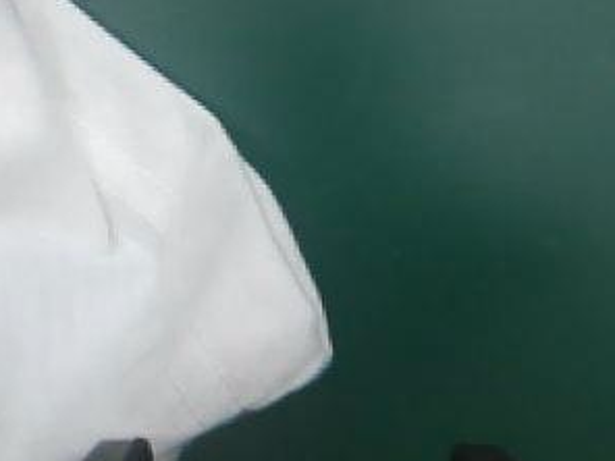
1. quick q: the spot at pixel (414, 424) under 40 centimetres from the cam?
yes
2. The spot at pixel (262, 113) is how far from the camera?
roughly 17.7 centimetres
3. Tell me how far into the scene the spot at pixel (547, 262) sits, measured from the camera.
roughly 18.2 centimetres
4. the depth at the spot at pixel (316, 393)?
roughly 18.6 centimetres
